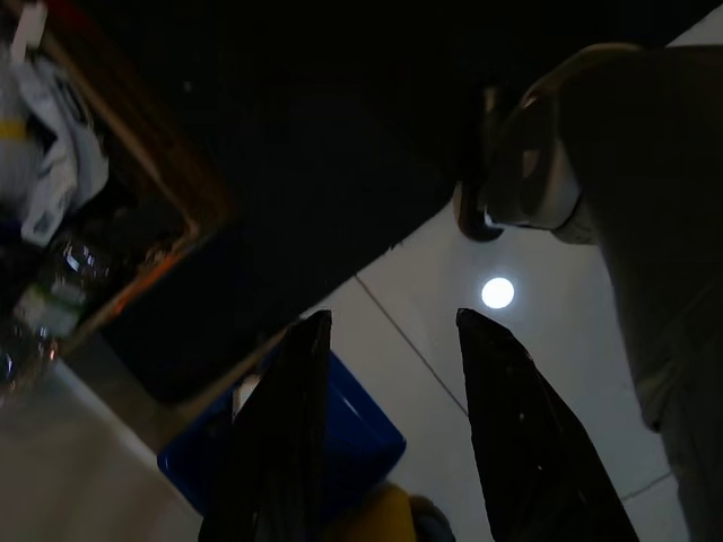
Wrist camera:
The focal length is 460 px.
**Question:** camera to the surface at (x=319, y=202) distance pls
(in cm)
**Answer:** 58.8 cm

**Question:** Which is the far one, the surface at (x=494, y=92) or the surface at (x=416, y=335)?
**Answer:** the surface at (x=416, y=335)

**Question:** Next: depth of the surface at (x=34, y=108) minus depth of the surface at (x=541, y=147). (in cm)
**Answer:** 11.8 cm

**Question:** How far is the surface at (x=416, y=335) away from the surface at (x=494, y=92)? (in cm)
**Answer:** 31.6 cm

